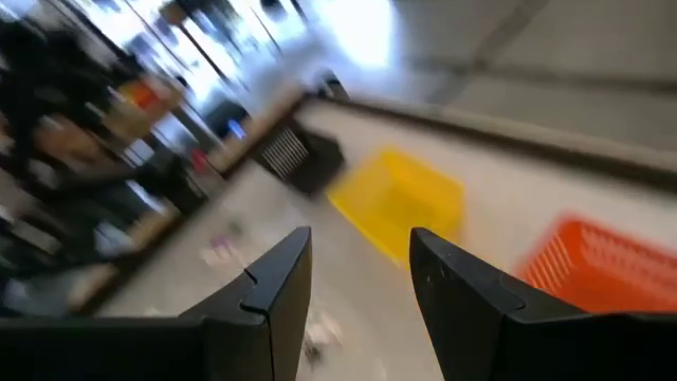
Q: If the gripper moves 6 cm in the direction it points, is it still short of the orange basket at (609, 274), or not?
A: Yes
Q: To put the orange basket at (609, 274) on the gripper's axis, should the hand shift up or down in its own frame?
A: down
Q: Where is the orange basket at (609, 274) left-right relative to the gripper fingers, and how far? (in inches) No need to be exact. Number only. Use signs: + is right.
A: +8
